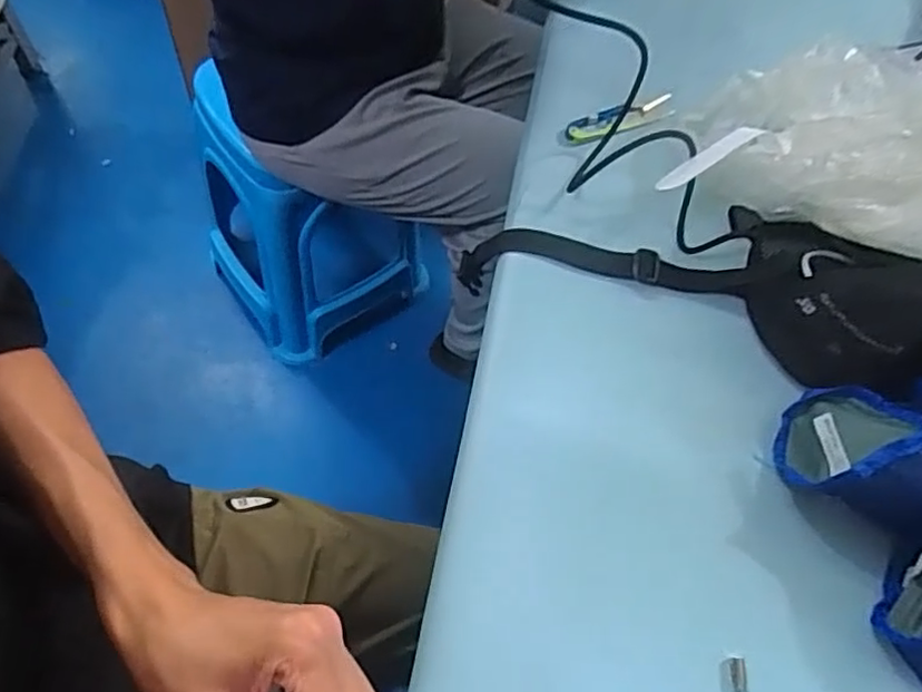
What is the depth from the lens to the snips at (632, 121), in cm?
62.3
